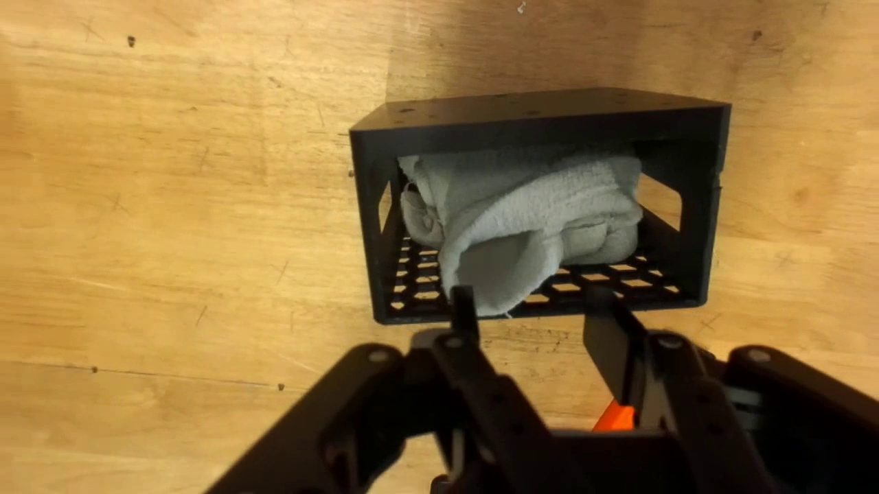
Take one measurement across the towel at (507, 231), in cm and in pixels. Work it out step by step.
Actual size ≈ 10.8 cm
Opposite edges: (411, 236), (636, 225)
Size in the image = sqrt((636 - 411)^2 + (236 - 225)^2) = 225 px
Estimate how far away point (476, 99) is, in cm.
26.9
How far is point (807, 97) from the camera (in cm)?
30.0
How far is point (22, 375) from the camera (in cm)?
36.8
